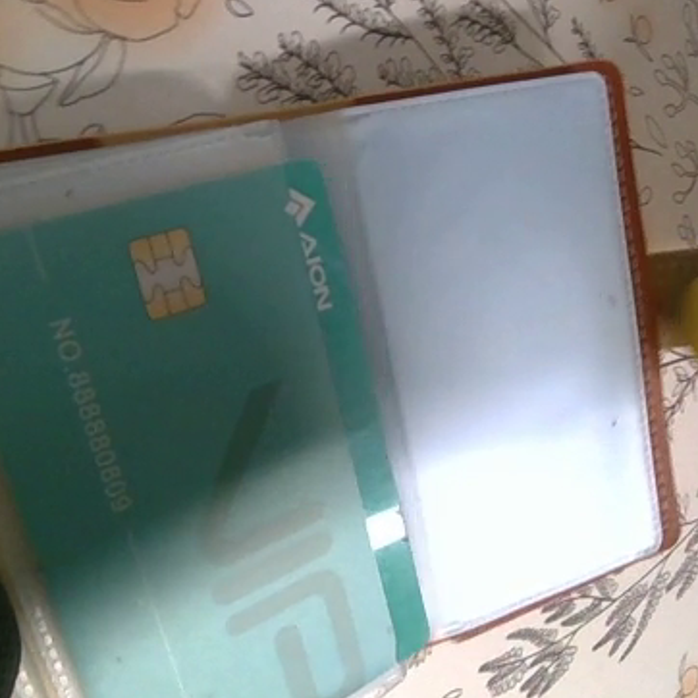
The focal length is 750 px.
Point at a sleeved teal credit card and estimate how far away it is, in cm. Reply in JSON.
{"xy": [164, 355], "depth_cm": 10.2}
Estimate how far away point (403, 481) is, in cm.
12.9
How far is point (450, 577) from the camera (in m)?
0.137
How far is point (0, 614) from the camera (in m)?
0.091
